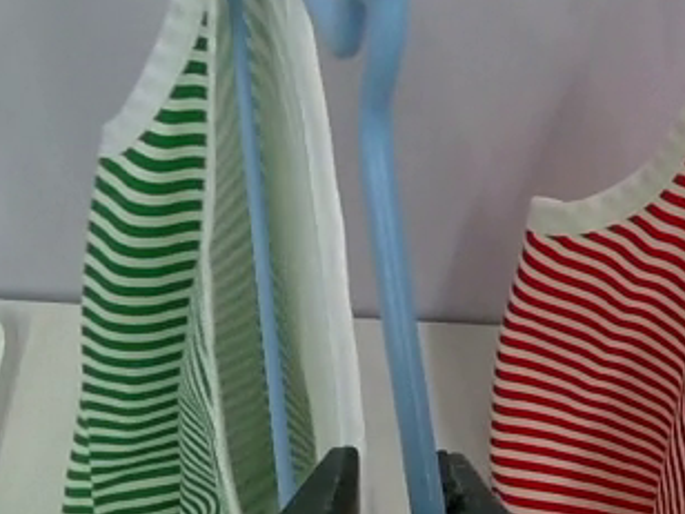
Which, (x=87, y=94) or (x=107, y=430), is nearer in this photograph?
(x=107, y=430)

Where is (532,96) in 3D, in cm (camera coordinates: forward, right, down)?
(40.7, 8.8, -7.3)

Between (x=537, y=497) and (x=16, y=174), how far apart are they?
12.43 inches

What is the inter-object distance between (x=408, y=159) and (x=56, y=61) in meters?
0.168

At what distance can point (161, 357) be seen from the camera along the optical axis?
13.04 inches

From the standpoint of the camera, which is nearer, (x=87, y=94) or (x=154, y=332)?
(x=154, y=332)

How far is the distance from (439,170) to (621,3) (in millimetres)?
128

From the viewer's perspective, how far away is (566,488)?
408 mm

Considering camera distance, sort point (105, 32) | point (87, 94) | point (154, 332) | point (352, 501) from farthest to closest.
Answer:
point (87, 94), point (105, 32), point (154, 332), point (352, 501)

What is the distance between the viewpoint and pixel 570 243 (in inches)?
13.44

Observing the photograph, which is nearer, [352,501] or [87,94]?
[352,501]

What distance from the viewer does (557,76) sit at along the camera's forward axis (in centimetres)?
39.5

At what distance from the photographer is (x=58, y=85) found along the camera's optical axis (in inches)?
16.50

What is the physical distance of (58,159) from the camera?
46.3 cm

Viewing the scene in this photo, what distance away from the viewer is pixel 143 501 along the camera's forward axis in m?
0.343

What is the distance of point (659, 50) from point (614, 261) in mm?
107

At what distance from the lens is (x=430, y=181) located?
0.462m

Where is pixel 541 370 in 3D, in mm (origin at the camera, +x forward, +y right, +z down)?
(389, 91, 52)

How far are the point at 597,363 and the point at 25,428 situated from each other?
34.5 centimetres

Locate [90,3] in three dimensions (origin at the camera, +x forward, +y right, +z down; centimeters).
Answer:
(37.9, -10.2, -10.3)

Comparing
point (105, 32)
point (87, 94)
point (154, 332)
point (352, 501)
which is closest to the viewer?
point (352, 501)

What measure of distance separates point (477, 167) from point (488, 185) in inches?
0.63

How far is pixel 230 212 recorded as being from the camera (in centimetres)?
26.6
